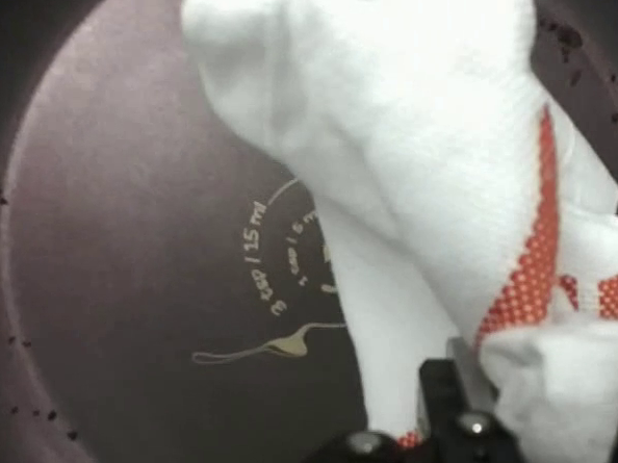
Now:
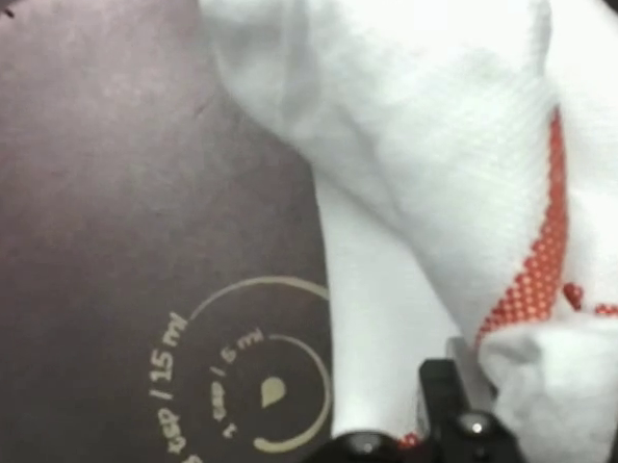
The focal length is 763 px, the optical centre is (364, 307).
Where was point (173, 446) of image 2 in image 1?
[264, 295]
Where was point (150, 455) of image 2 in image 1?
[248, 302]
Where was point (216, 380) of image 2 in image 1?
[291, 246]
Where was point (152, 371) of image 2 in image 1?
[244, 244]
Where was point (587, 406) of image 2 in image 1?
moved
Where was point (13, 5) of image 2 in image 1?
out of view
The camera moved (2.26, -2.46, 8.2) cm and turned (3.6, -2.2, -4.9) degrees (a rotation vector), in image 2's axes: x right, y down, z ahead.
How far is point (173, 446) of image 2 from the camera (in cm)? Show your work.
Same point in image 1: (264, 295)
Lens distortion: small
With the camera's turn undone = (264, 295) rotated by (-3.6, 2.2, 4.9) degrees = (293, 336)
Shift in x = 293 − 173 = 120 px
Pixels from centre = 293 − 364 = -71 px
Depth = (focal length × move right − pixels from centre × move ahead) ÷ shift = (763 × 2.26 − (-71) × 8.2) ÷ 120 = (1724.38 − (-582.2)) ÷ 120 = 2306.58 ÷ 120 = 19.2 cm
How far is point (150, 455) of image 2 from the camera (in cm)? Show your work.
Same point in image 1: (248, 302)
Lens distortion: small
With the camera's turn undone = (248, 302) rotated by (-3.6, 2.2, 4.9) degrees = (276, 341)
Shift in x = 276 − 150 = 126 px
Pixels from centre = 276 − 364 = -88 px
Depth = (focal length × move right − pixels from centre × move ahead) ÷ shift = (763 × 2.26 − (-88) × 8.2) ÷ 126 = (1724.38 − (-721.6)) ÷ 126 = 2445.98 ÷ 126 = 19.4 cm
